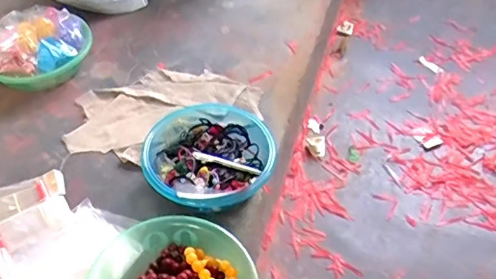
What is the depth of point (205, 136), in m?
0.85
